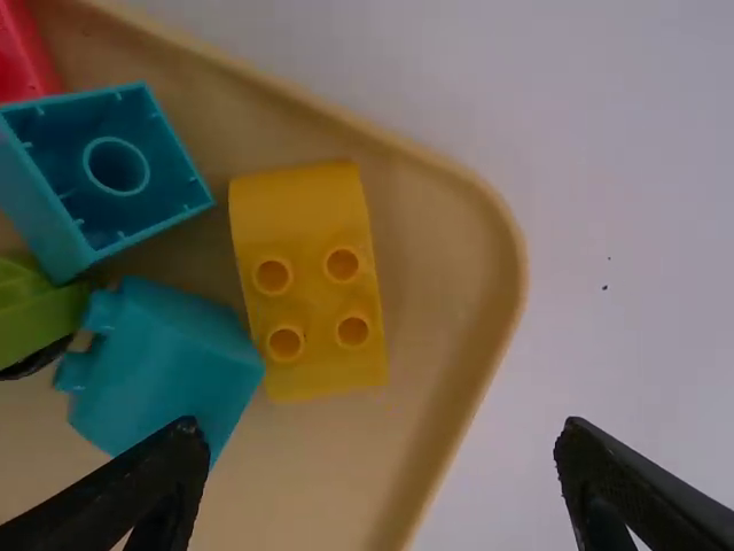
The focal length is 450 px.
1. Current distance from fingertips to the teal hollow block at (98,172)?
1. 14.3 cm
2. 8.6 cm
2
